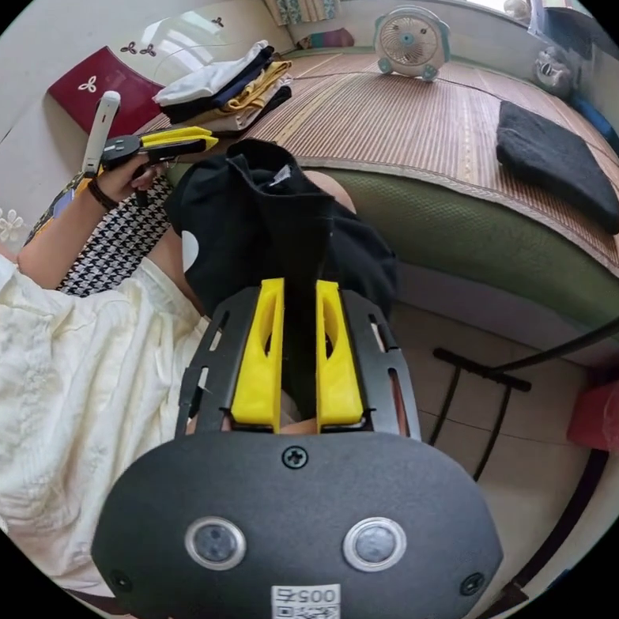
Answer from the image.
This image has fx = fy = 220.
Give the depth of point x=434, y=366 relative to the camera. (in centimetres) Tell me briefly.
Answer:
Somewhere near 76.4 centimetres.
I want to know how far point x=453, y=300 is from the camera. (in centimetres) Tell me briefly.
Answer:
Estimated at 66.2 centimetres.
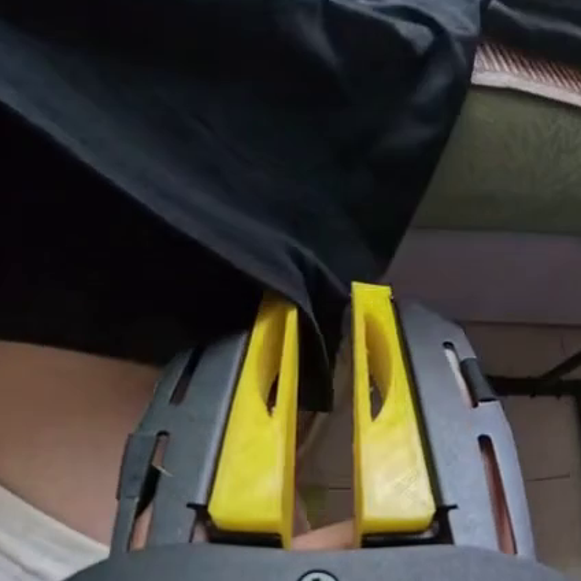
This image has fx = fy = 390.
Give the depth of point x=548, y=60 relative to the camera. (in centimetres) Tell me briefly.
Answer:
Somewhere near 39.4 centimetres.
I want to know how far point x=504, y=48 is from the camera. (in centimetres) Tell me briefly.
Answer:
Estimated at 40.0 centimetres.
